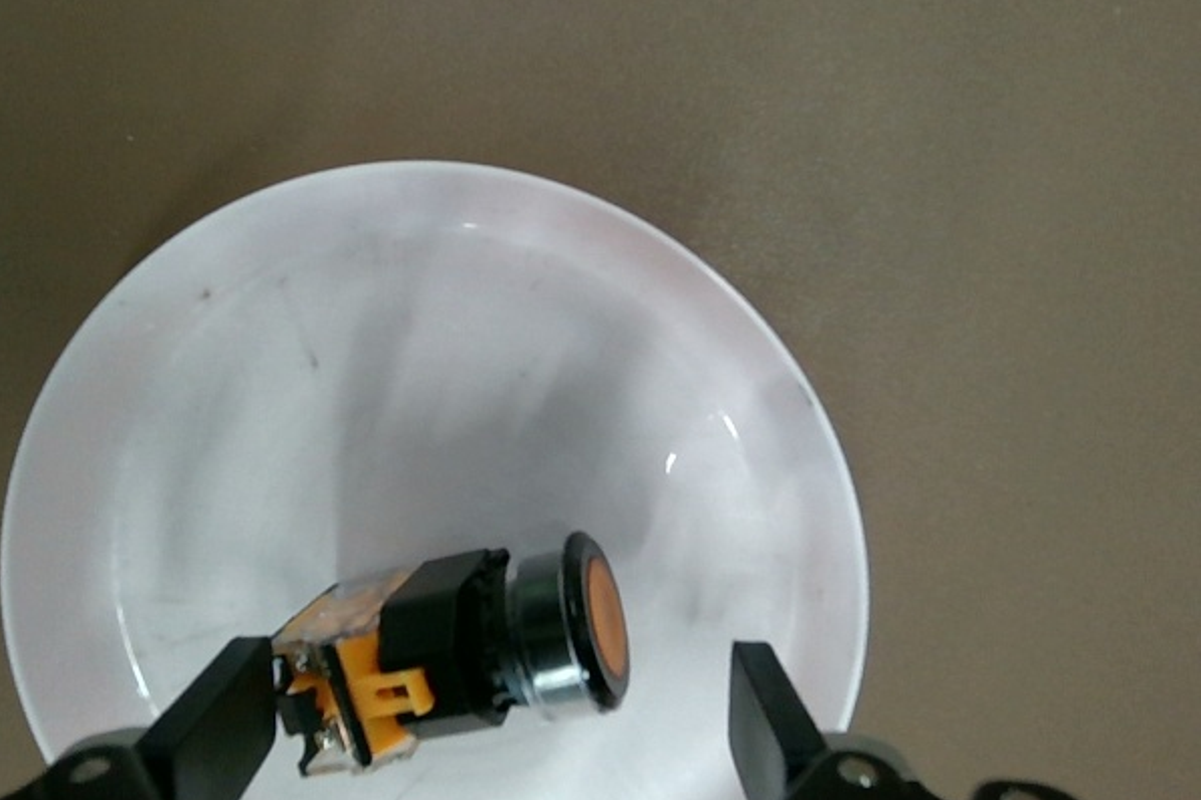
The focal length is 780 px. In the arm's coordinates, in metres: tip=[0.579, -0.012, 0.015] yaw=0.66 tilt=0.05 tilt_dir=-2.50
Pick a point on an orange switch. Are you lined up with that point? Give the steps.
Orange switch: at (467, 642)
Going straight down, the gripper lands at: (511, 660)
Error right in the picture: about -0.007 m
Error up in the picture: about 0.011 m
Picture right, in the arm's axes = (cos(yaw), sin(yaw)) = (cos(0.66), sin(0.66)) = (0.790, 0.613)
Picture up, in the arm's axes = (-sin(yaw), cos(yaw)) = (-0.613, 0.790)
Move = error right * picture right + error up * picture up = -0.007 * (0.790, 0.613) + 0.011 * (-0.613, 0.790) = (-0.012, 0.004) m
Goal = tip + move = (0.579, -0.012) + (-0.012, 0.004) = (0.567, -0.008) m
Distance to move = sqrt((-0.012)^2 + 0.004^2) = 0.013 m
Lined up (within 0.02 m)? 0.013 < 0.02, so yes
